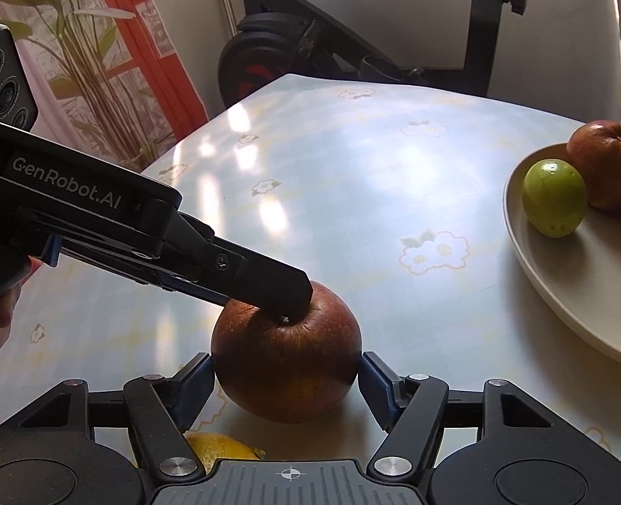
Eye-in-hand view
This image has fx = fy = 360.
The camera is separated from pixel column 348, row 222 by 10.2 inches.
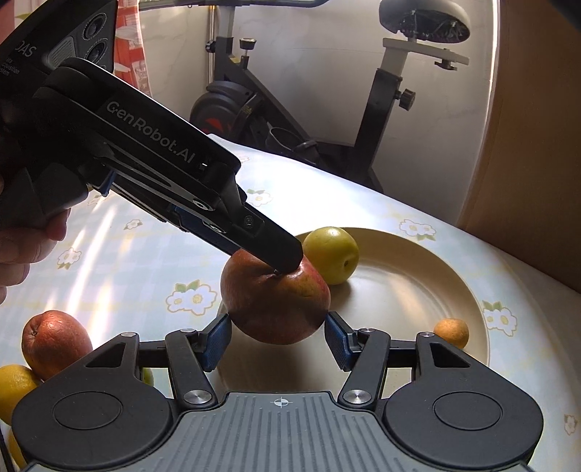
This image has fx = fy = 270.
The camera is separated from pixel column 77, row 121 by 2.2 inches.
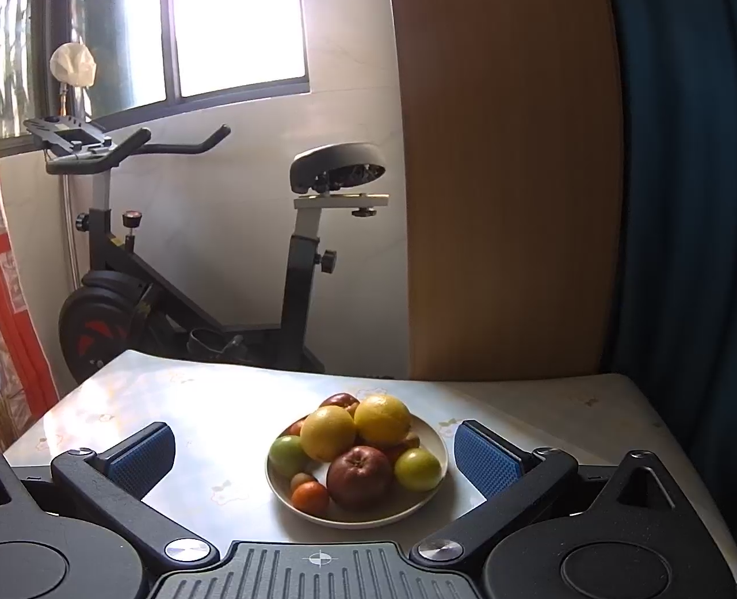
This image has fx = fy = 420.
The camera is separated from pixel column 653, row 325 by 21.1 inches.
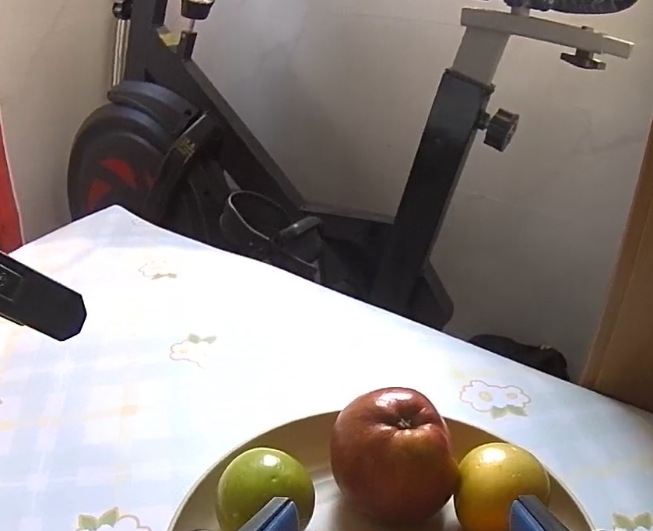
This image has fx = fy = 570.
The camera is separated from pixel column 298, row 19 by 42.7 inches.
